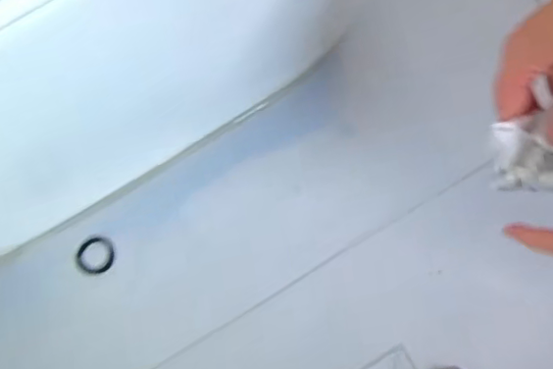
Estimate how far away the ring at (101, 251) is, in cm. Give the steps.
Edge pixels: (74, 255), (115, 255)
True size ≈ 4.4 cm
Size in pixels = 115 - 74 = 41 px
Focal length ≈ 610 px
Depth = focal length · true size / size in pixels = 610 · 4.4 / 41 = 65.5 cm
